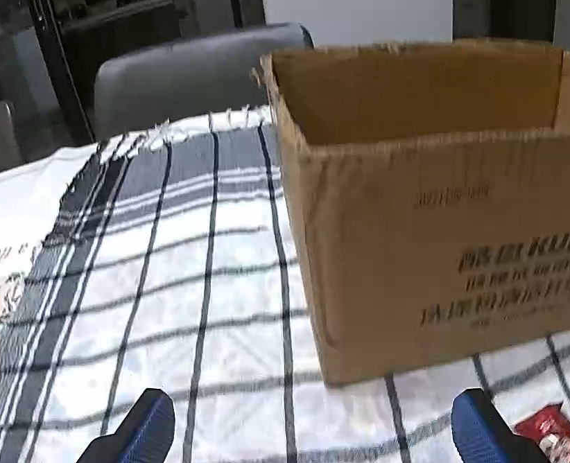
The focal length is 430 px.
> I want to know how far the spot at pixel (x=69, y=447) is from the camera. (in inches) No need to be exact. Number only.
9
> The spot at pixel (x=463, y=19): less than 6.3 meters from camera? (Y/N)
Y
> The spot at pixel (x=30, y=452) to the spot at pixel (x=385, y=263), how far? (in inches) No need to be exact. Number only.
10
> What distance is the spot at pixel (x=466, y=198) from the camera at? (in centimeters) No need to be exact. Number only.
16
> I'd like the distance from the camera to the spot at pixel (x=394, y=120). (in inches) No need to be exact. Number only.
11
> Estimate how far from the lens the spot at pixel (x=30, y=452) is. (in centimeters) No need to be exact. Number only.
22
